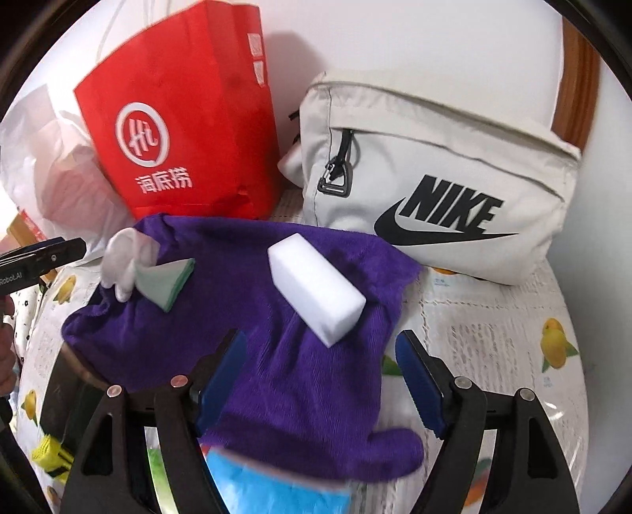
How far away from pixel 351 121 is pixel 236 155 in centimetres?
11.3

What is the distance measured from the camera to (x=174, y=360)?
18.8cm

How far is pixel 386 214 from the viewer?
20.7cm

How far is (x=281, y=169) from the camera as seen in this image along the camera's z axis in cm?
25.7

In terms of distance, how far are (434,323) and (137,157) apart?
0.369 metres

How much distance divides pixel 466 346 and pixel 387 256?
0.376 ft

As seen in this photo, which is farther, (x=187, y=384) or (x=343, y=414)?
(x=343, y=414)

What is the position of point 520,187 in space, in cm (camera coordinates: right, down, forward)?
(18.5, -7.6, 15.9)

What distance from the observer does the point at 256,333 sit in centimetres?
19.9

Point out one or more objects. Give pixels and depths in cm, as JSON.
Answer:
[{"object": "purple towel", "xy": [284, 356], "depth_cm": 18.5}, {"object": "tablecloth", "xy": [493, 356], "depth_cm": 17.7}, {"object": "grey Nike bag", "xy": [434, 182], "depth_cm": 18.0}, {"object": "white glove", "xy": [122, 257], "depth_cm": 20.3}, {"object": "white sponge block", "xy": [316, 286], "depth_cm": 16.8}, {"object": "pale green cloth", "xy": [166, 280], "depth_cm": 22.1}]

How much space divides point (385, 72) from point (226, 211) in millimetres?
228

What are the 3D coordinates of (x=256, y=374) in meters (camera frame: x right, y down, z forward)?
(-0.051, 0.083, 0.175)

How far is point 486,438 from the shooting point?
0.131 meters

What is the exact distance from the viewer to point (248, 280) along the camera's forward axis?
23.9 centimetres

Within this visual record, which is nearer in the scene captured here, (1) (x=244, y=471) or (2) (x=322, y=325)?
(1) (x=244, y=471)

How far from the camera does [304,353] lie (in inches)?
7.37

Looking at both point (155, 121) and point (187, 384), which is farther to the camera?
point (155, 121)

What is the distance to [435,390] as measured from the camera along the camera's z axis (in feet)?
0.225
